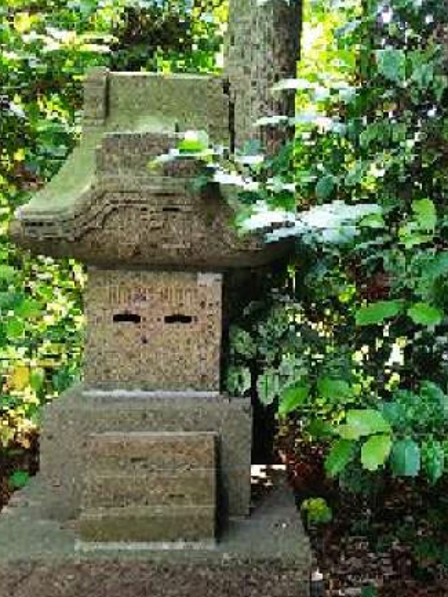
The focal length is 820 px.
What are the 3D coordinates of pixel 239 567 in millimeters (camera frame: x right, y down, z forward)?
(58, 1019, 3068)

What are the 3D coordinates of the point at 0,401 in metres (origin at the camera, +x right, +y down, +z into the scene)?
(-1.31, 0.62, 4.95)

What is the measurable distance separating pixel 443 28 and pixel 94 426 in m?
2.06

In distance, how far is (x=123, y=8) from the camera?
626cm

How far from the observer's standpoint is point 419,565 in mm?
4064

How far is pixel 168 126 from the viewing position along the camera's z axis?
365cm

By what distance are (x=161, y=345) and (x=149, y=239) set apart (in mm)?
513

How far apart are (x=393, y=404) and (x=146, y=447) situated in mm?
1078

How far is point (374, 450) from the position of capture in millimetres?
2373

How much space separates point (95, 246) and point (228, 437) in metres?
0.95

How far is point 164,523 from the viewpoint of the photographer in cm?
325

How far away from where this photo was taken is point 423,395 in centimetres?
279

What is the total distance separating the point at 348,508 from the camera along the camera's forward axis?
15.8ft

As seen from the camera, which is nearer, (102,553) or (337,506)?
(102,553)

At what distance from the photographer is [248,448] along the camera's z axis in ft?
11.3

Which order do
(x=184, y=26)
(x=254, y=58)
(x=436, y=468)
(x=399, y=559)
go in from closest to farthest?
(x=436, y=468) → (x=399, y=559) → (x=254, y=58) → (x=184, y=26)

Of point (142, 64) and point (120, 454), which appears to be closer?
point (120, 454)

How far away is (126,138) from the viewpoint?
3361mm

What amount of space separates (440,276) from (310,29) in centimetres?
527

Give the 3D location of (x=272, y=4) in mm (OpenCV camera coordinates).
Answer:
(297, -1750, 5016)

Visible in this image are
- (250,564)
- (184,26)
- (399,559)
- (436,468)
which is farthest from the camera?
(184,26)

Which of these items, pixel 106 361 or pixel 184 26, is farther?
pixel 184 26

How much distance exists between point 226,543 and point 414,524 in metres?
1.62
